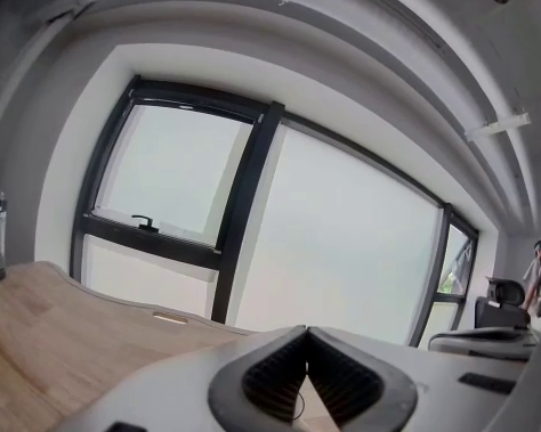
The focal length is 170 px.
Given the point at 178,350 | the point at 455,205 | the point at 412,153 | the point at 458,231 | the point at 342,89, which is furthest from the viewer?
the point at 458,231

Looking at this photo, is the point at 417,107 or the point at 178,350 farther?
the point at 417,107

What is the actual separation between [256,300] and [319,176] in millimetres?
833

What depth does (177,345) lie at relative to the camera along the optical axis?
1.147ft

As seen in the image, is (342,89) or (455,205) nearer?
(342,89)

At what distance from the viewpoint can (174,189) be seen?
91.5 cm

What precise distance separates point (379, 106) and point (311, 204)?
0.677 metres

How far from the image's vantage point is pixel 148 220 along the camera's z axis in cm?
86.6

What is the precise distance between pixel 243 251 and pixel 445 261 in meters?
2.094

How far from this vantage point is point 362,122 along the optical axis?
0.837m

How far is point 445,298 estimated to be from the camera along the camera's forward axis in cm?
105.9

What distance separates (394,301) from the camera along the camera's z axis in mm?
1028

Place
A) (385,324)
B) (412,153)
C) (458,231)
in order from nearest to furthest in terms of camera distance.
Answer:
(412,153) < (385,324) < (458,231)

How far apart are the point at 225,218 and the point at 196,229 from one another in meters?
0.197

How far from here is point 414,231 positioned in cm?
111.4

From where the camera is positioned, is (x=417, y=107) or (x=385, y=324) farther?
(x=385, y=324)

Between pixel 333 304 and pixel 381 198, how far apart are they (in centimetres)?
83.2

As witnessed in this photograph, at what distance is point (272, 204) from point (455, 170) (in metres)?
1.380

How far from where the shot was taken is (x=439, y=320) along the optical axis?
3.421 feet

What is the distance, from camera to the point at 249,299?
0.908m

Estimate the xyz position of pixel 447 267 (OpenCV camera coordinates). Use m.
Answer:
(1.985, 0.523, 1.259)

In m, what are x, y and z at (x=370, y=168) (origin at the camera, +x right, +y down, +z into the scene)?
(0.696, -0.366, 1.098)

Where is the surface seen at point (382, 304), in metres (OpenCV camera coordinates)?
(0.838, 0.667, 1.011)
